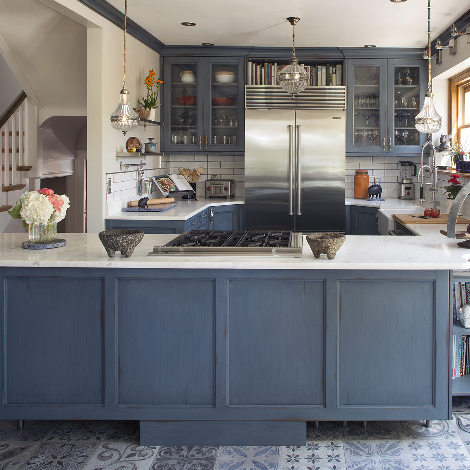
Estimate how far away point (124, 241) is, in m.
2.37
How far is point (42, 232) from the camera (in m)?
2.66
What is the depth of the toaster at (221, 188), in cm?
579.7
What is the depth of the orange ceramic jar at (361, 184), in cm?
588.3
